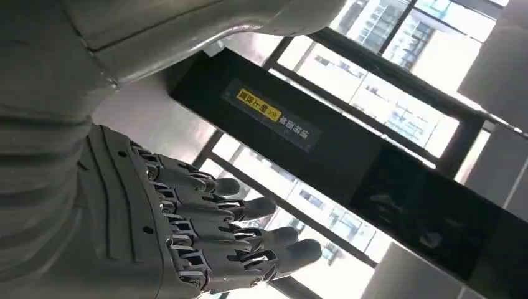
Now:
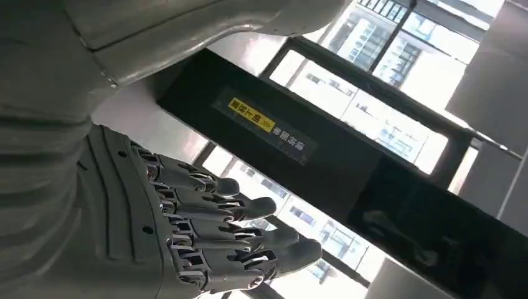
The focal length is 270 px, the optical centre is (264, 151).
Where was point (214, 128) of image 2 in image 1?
[223, 118]
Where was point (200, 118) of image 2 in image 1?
[209, 109]
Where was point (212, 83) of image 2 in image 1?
[220, 75]
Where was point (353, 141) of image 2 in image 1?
[357, 129]
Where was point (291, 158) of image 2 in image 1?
[296, 146]
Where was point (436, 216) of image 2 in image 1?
[436, 201]
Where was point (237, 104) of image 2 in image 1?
[245, 95]
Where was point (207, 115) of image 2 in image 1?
[216, 106]
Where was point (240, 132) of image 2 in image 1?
[247, 122]
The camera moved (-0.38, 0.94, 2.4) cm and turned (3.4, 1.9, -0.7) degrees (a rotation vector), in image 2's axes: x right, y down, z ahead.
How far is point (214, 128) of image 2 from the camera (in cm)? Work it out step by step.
Same point in image 1: (223, 118)
Lens distortion: small
Without the rotation = (223, 118) rotated by (-3.4, -1.9, 0.7) degrees = (214, 133)
Disparity in y = 133 - 128 = 5 px, too small to triangulate
Depth ≈ 51.4 cm
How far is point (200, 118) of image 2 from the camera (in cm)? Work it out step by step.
Same point in image 1: (209, 109)
Lens distortion: small
Without the rotation = (209, 109) rotated by (-3.4, -1.9, 0.7) degrees = (200, 124)
Disparity in y = 124 - 118 = 6 px, too small to triangulate
Depth ≈ 51.9 cm
